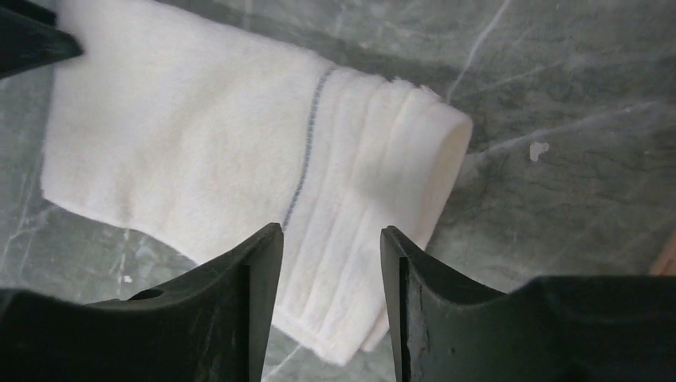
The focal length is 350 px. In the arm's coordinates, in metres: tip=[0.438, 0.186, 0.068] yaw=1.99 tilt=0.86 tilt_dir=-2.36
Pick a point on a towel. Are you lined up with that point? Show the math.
Towel: at (222, 135)
Going straight down, the gripper lands at: (362, 218)
Offset right in the image ≈ -0.090 m
Offset up in the image ≈ 0.047 m
Image right, in the arm's axes = (cos(yaw), sin(yaw)) = (cos(1.99), sin(1.99)) = (-0.407, 0.913)
Image up, in the arm's axes = (-sin(yaw), cos(yaw)) = (-0.913, -0.407)
Move = offset right × image right + offset up × image up = -0.090 × (-0.407, 0.913) + 0.047 × (-0.913, -0.407) = (-0.006, -0.101) m
New position = tip + move = (0.438, 0.186) + (-0.006, -0.101) = (0.432, 0.085) m
Length of the move = √((-0.006)² + (-0.101)²) = 0.101 m
Lined up (within 0.02 m)? 0.101 ≥ 0.02, so no
